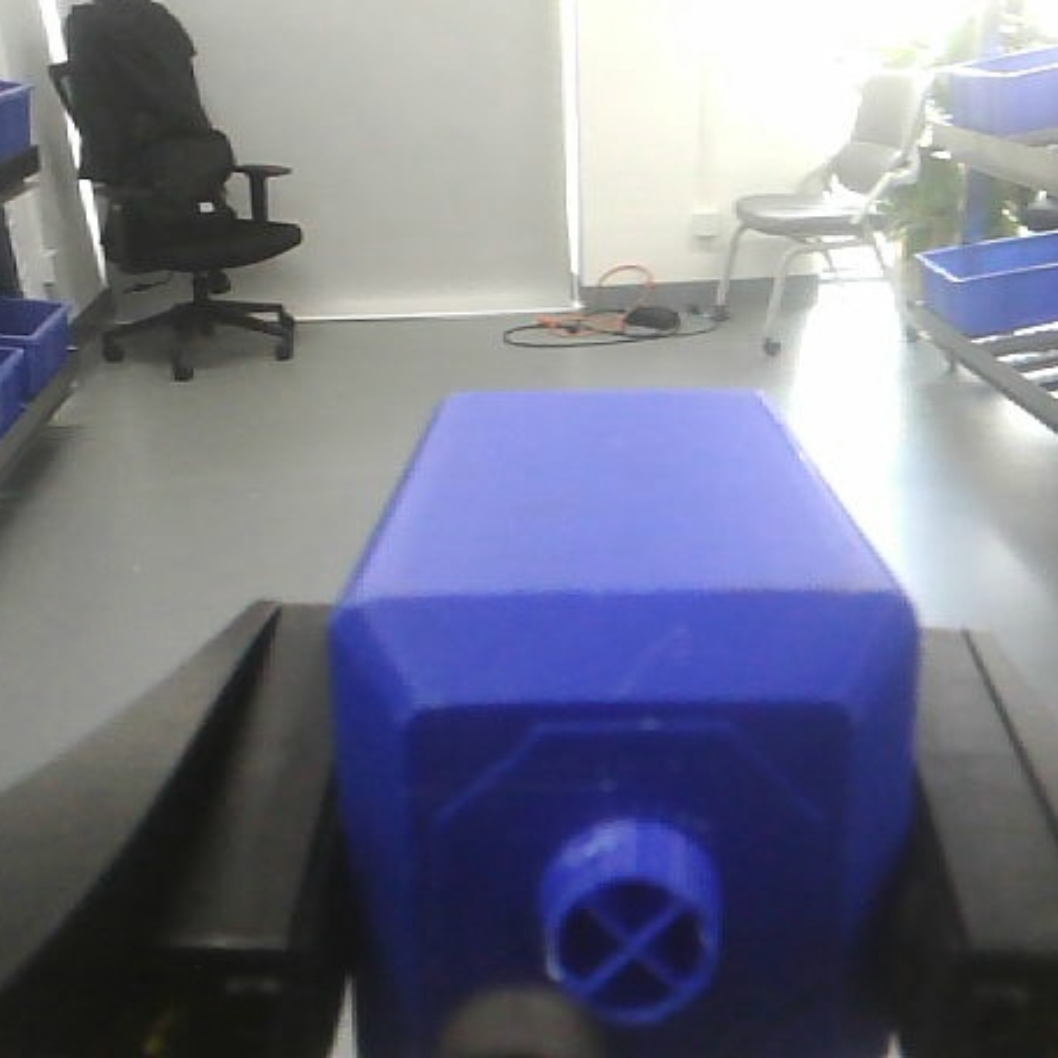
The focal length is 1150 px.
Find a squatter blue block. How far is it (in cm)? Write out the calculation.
Location: (625, 649)
Edge pixels: (339, 724), (910, 724)
Size in pixels = 910 - 339 = 571 px
Real size ≈ 3.9 cm
Distance = focal length × real size / size in pixels = 1150 × 3.9 / 571 = 7.9 cm
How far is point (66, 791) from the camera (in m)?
0.077
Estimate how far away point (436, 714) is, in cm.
7.2
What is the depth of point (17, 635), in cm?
229.5
